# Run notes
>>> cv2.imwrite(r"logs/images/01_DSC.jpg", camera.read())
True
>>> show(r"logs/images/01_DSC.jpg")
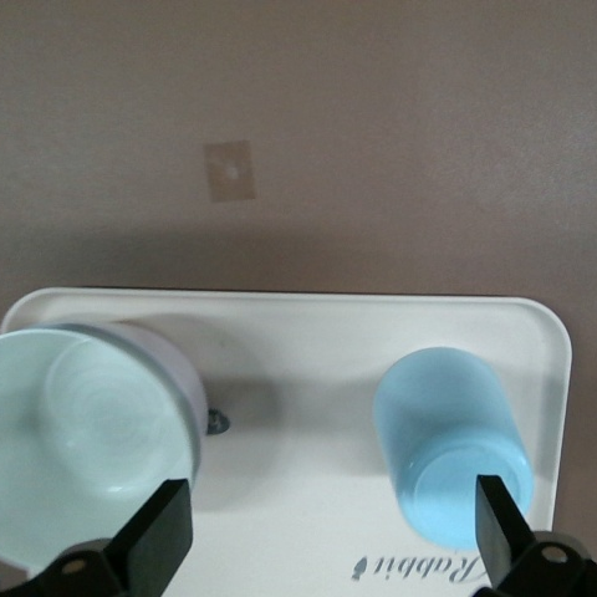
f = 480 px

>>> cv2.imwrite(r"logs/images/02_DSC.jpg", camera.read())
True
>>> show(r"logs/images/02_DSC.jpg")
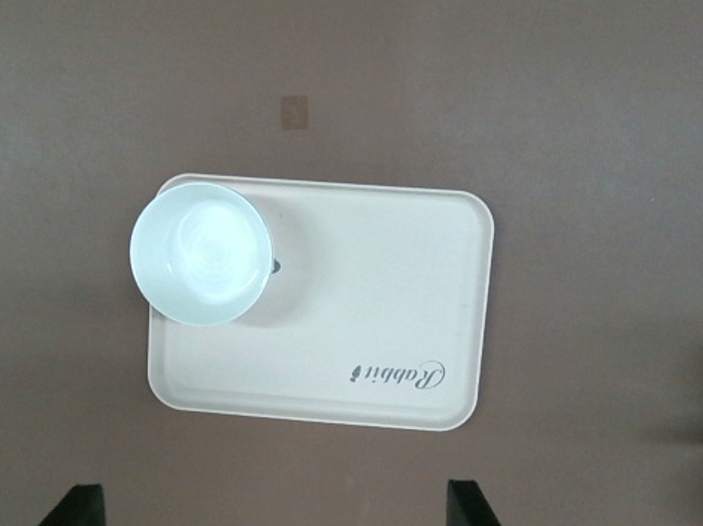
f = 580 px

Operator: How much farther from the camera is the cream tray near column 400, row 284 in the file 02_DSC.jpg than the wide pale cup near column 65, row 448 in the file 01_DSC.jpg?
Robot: 10.6 inches
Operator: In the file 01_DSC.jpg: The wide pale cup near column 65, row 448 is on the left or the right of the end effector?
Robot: left
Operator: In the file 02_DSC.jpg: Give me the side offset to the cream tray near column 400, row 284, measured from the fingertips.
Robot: right 3.4 inches
